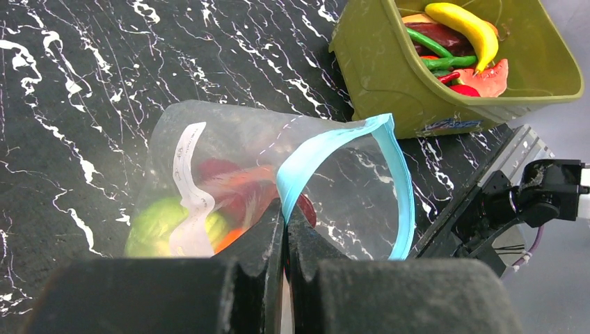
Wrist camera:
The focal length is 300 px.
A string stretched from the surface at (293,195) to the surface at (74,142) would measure 35.7 cm.
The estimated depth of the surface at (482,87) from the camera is 53.2 cm.
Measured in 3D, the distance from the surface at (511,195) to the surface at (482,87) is 19.8 cm.
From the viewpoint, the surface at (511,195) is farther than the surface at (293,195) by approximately 39.0 cm.
